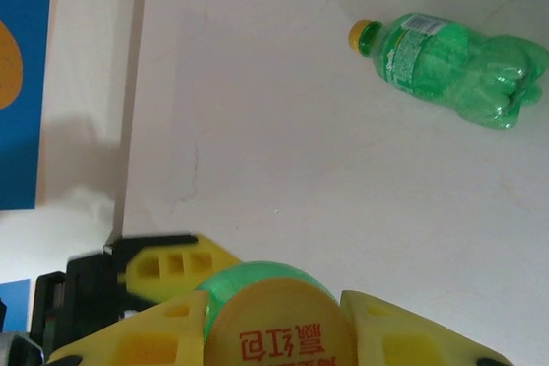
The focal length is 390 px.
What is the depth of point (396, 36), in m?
0.30
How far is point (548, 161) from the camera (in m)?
0.28
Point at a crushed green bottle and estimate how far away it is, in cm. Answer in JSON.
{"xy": [457, 67], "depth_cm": 26.3}
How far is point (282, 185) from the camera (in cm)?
44.5
